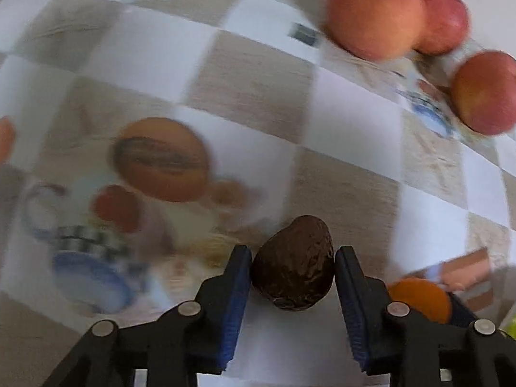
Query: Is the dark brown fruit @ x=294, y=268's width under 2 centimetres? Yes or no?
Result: No
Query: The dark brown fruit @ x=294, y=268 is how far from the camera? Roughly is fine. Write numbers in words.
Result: Eleven centimetres
